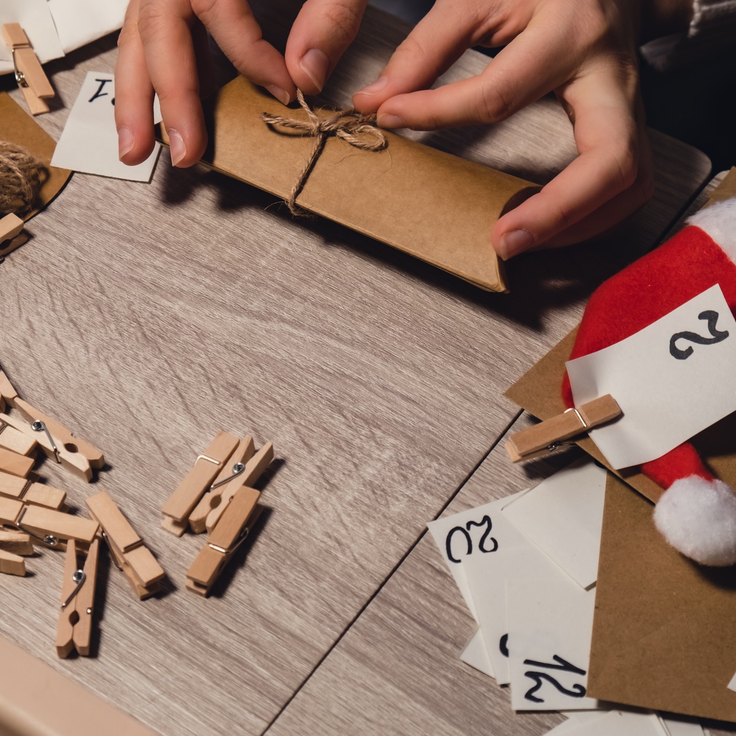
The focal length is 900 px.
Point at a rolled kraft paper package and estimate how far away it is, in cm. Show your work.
Position in the image: (368, 184)
Edge pixels: (161, 128), (489, 230)
Size in the image = sqrt((489 - 161)^2 + (230 - 128)^2) = 343 px
True size ≈ 10.4 cm
Depth = focal length * true size / size in the image = 900 * 10.4 / 343 = 27.3 cm
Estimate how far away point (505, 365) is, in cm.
27.6
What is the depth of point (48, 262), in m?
0.291
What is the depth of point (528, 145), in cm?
30.9
